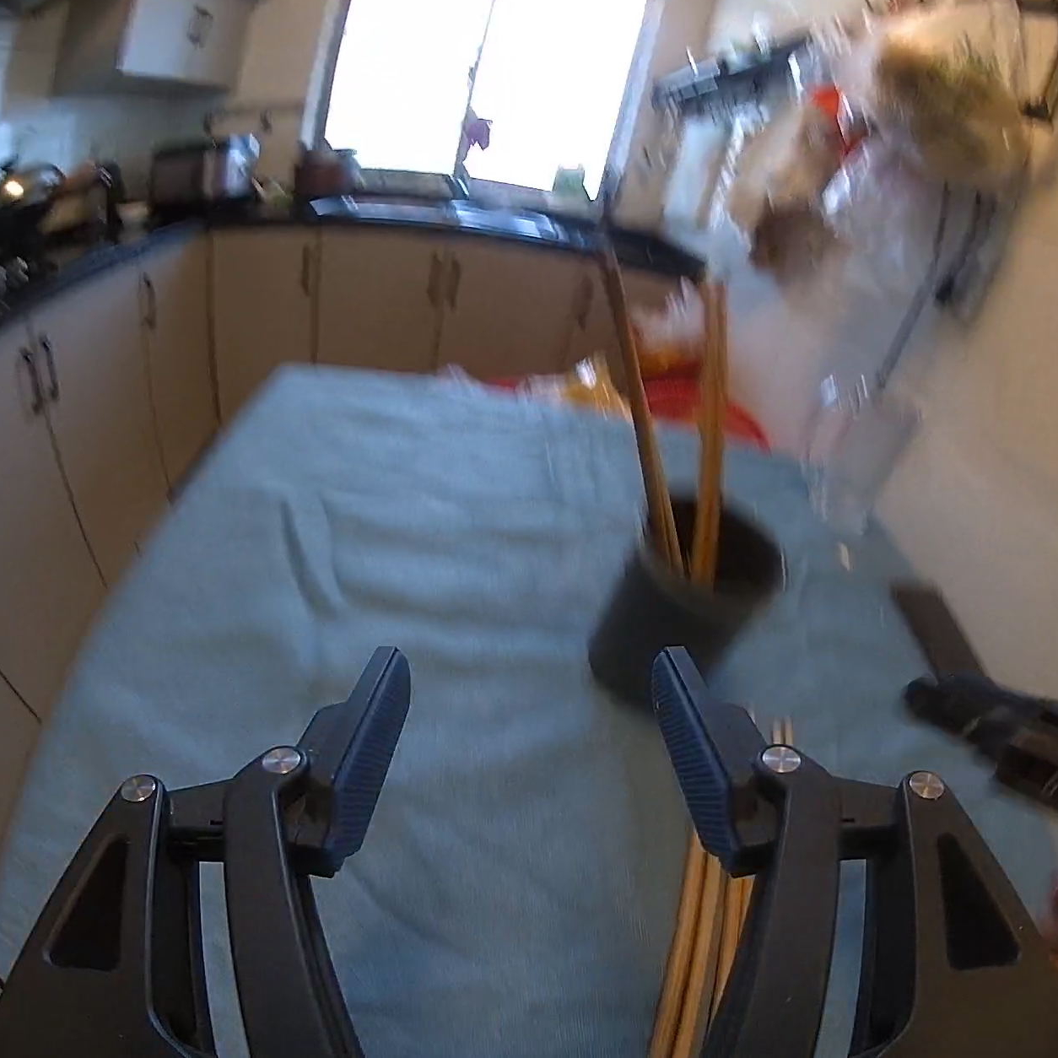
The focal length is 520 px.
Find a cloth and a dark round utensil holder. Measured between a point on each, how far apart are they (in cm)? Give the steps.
Cloth: at (459, 526), depth ≈ 36.8 cm
Dark round utensil holder: at (655, 610), depth ≈ 23.6 cm
Gap across the image ≈ 11.7 cm
Depth gap = 36.8 - 23.6 = 13.2 cm
Total distance = √(gap across the image² + depth gap²) = √(11.7² + 13.2²) = 17.6 cm
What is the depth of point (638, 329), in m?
1.253
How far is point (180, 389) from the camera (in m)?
1.196
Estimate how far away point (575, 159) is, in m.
1.608
